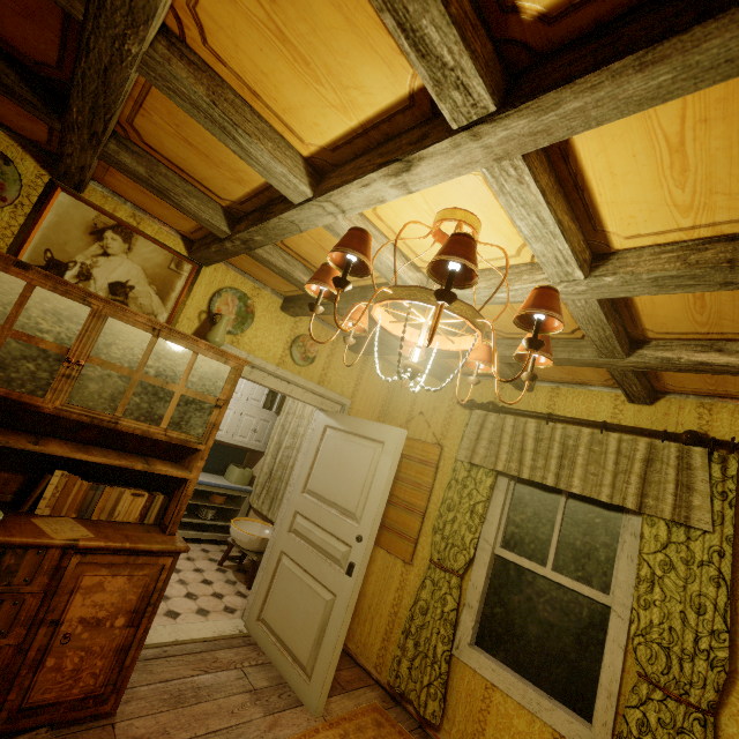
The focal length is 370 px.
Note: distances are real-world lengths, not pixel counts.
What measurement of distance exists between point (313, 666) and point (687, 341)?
3.25 m

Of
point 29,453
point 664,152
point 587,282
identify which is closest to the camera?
point 664,152

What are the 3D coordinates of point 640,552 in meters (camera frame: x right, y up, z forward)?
(1.72, -1.16, 2.34)

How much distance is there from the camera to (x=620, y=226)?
136 centimetres

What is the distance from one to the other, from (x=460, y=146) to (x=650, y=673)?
2936 millimetres

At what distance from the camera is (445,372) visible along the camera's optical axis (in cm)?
380

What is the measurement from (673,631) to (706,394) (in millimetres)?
1468

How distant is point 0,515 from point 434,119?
2646 mm

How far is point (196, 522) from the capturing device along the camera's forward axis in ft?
16.2

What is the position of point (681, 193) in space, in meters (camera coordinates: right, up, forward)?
(0.98, 0.55, 1.16)

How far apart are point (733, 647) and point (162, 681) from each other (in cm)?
346

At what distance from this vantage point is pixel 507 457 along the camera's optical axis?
3039 mm

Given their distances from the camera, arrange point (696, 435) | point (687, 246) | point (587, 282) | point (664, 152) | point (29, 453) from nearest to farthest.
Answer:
point (664, 152), point (687, 246), point (587, 282), point (29, 453), point (696, 435)

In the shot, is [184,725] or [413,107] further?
[184,725]

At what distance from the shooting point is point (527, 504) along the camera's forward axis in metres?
3.06

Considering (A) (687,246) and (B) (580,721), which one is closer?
(A) (687,246)

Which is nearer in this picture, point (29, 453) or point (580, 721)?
point (29, 453)

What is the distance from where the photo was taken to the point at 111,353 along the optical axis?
2113 millimetres

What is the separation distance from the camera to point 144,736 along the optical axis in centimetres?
207

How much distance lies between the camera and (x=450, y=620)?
2.94 m

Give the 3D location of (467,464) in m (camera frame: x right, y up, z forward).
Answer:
(0.87, -0.85, 3.31)

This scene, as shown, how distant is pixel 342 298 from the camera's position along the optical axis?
2709 mm

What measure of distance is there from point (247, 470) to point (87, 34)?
5112 millimetres
